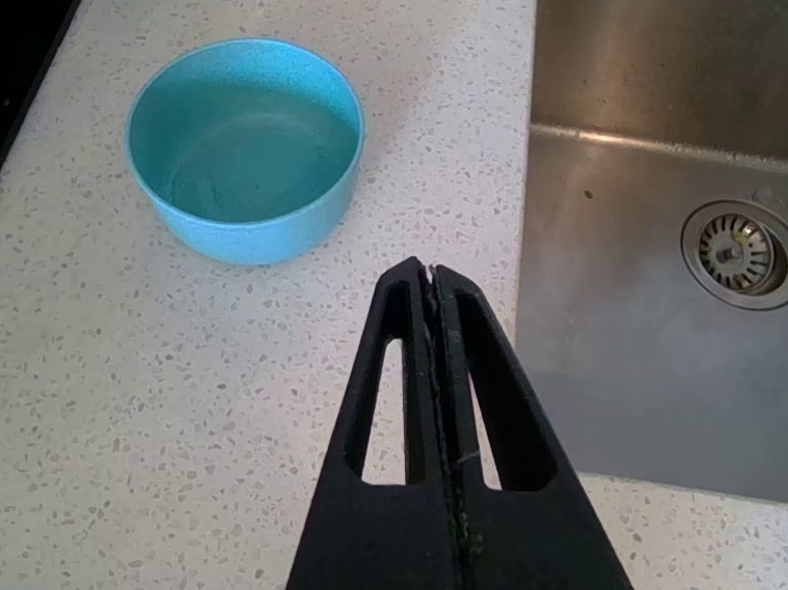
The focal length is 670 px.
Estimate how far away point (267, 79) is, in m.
0.371
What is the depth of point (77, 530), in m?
0.307
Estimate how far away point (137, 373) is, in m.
0.339
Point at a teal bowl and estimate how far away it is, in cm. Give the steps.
Pixel: (244, 121)
Opposite edges: (220, 259), (263, 38)
Apparent size = sqrt((263 - 220)**2 + (259 - 38)**2) = 225 px
True size ~ 12.1 cm
Depth = focal length * true size / apparent size = 670 * 12.1 / 225 = 36.0 cm
